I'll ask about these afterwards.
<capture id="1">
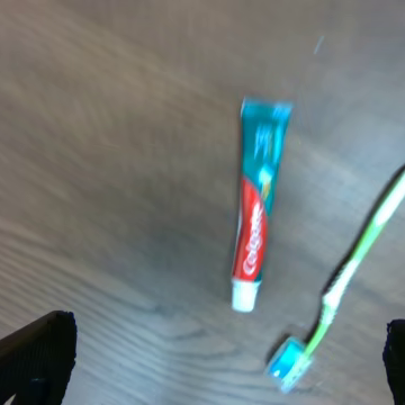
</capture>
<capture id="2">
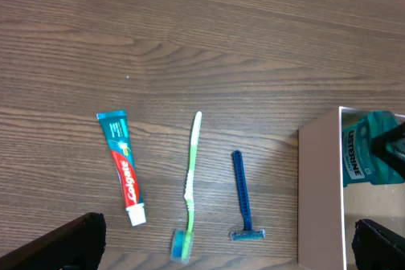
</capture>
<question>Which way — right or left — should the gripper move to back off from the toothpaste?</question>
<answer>Right.</answer>
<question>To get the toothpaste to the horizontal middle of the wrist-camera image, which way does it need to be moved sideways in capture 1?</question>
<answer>Left.</answer>
